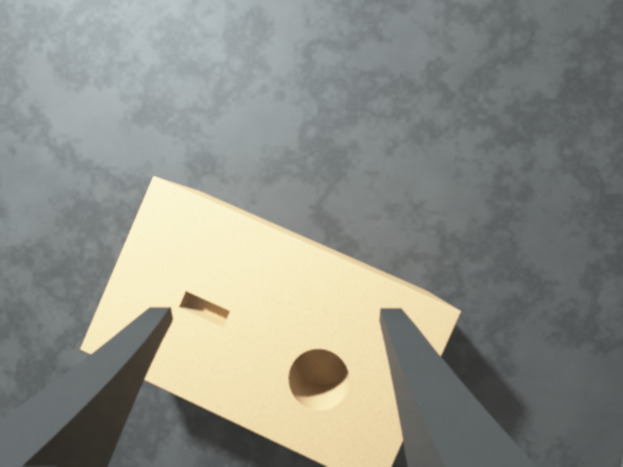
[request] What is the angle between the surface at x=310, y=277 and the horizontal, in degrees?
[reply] 0
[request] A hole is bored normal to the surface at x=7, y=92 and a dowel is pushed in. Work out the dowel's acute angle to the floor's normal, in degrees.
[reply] 0
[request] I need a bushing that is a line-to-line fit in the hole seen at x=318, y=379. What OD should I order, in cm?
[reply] 3.6
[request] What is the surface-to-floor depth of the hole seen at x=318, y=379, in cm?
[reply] 3.5
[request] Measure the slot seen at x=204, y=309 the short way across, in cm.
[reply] 1.1
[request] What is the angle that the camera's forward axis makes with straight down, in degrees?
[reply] 3
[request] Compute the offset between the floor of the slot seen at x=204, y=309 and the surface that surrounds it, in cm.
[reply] 1.2
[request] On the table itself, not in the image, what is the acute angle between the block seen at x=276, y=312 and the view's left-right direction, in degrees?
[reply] 24
